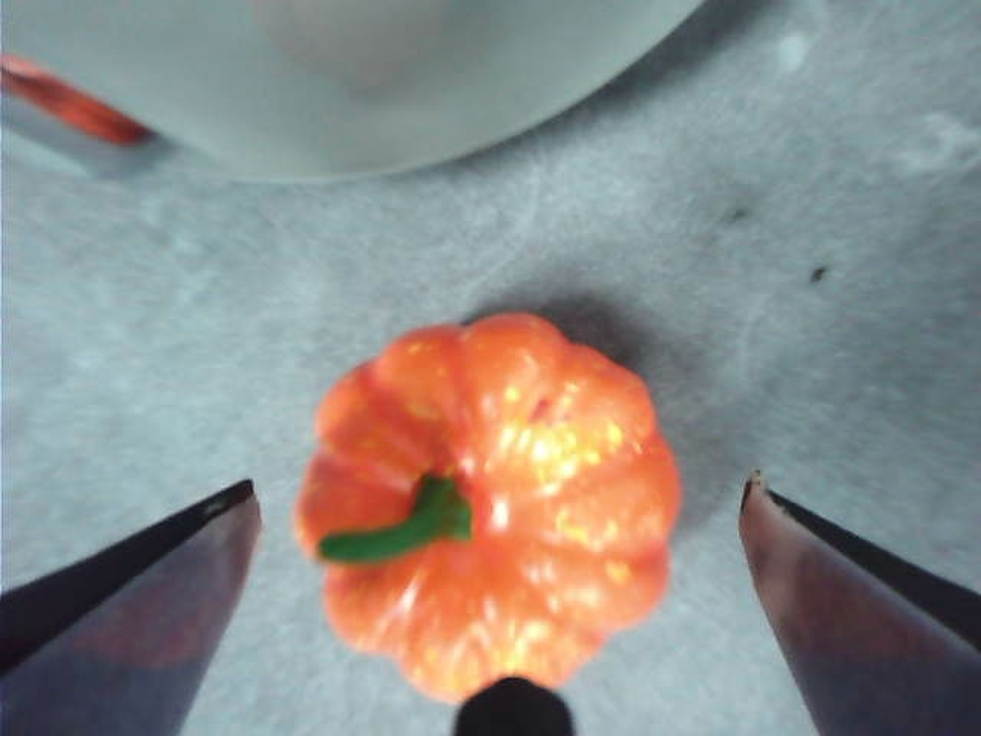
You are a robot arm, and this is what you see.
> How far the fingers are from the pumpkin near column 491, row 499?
0.4cm
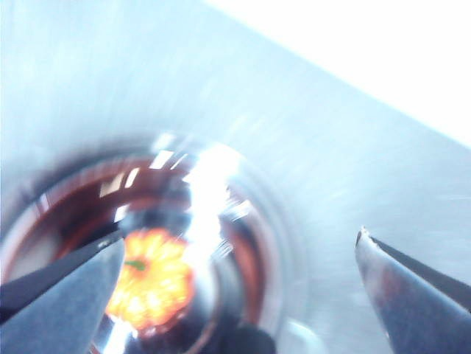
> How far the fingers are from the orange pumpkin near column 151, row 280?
16.7cm
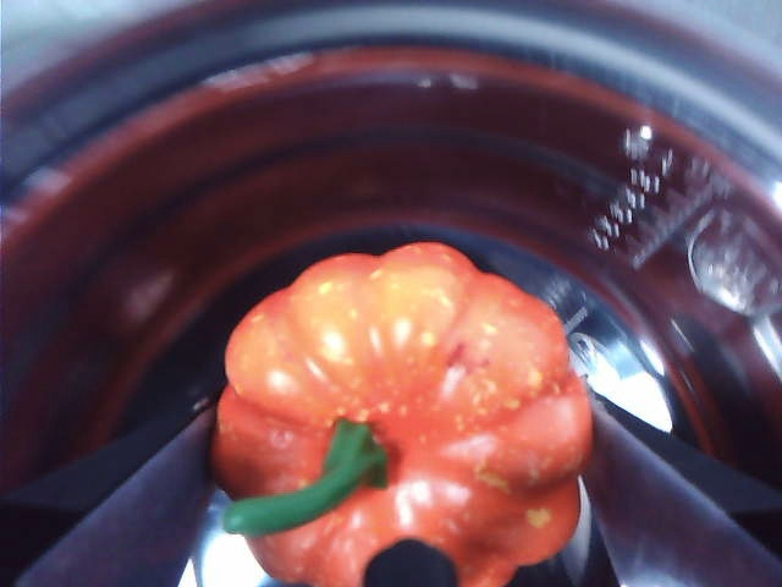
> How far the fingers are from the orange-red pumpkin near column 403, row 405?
3.0cm
